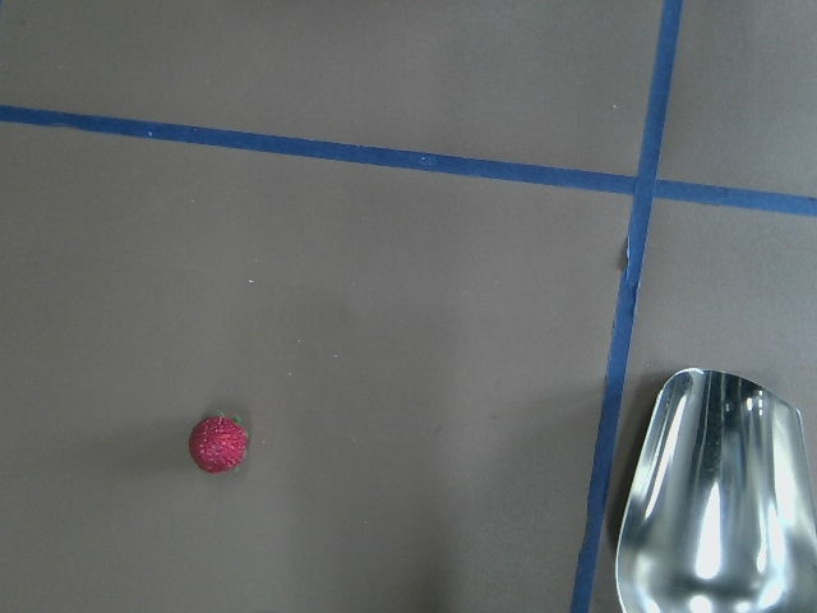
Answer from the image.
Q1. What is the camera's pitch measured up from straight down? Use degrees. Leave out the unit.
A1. 7

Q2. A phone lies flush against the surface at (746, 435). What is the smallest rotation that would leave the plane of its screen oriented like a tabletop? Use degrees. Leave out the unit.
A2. 7

